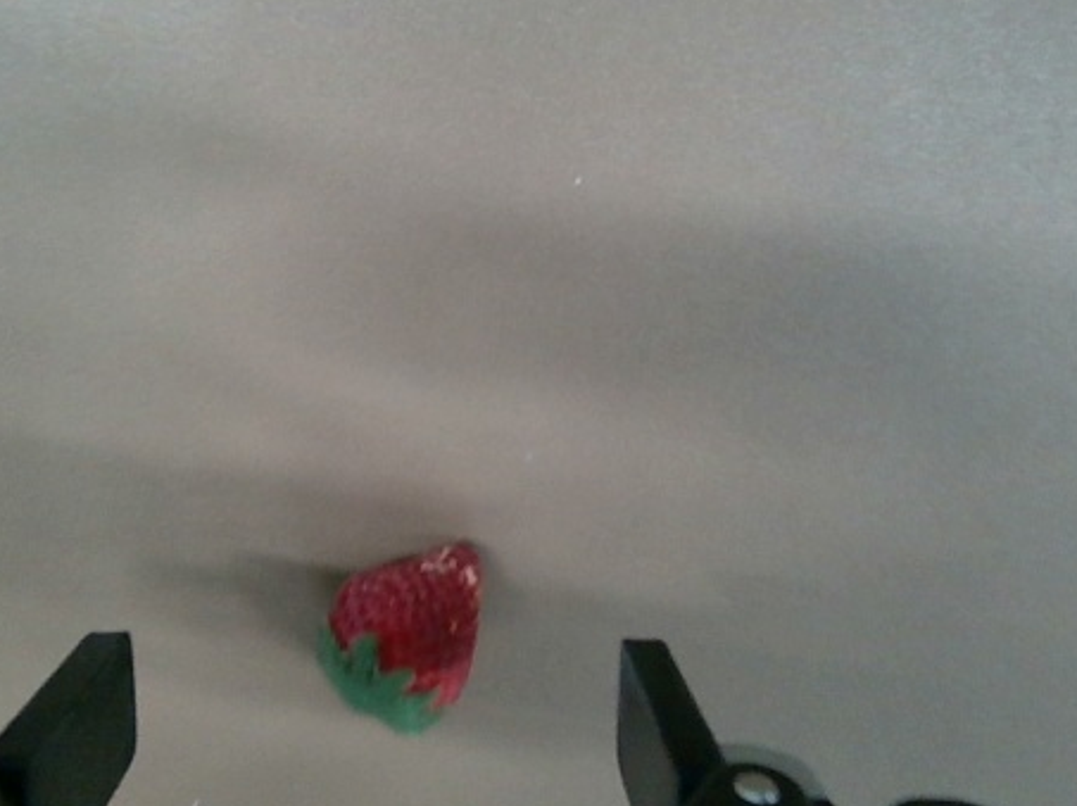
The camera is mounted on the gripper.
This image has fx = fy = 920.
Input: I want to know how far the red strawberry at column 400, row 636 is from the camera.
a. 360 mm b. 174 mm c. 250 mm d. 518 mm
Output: b. 174 mm
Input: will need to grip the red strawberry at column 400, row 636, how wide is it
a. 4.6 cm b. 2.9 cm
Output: b. 2.9 cm
